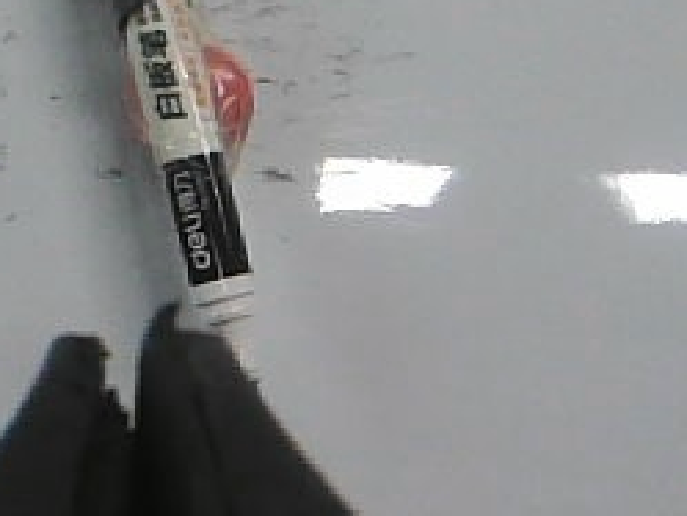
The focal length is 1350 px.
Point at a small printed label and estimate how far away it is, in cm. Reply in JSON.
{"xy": [202, 200], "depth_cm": 29.5}
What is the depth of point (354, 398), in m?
0.317
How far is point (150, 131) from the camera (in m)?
0.301
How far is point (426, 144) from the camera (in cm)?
32.1
